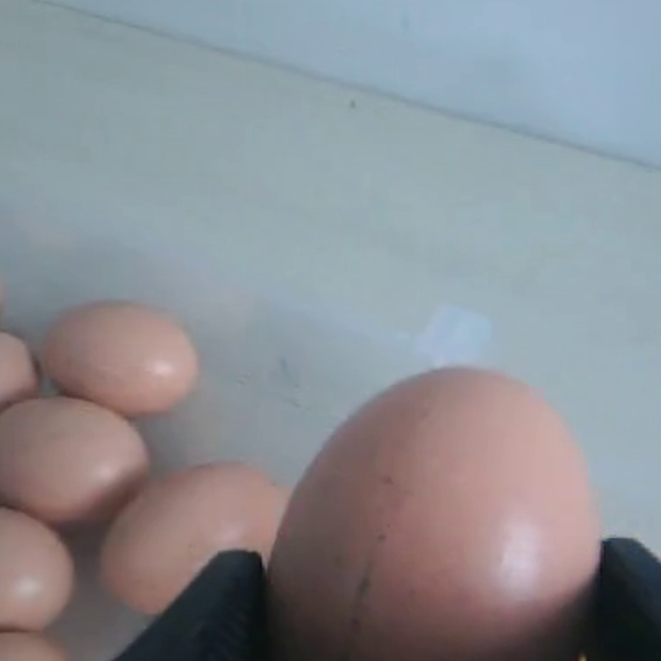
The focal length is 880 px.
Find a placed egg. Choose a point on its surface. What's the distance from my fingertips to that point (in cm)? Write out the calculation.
Where the fingertips would meet: pixel (425, 613), depth ≈ 12.0 cm
Placed egg: pixel (193, 515), depth ≈ 26.6 cm
Ahead = object depth - fingertip depth = 26.6 - 12.0 = 14.6 cm
Right of the fingertips ≈ -6.8 cm
Down from the fingertips ≈ 1.1 cm
Total distance = √(ahead² + right² + down²) = √(14.6² + (-6.8)² + 1.1²) = 16.1 cm
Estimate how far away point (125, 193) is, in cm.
41.7
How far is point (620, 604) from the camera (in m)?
0.101
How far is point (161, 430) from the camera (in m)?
0.333
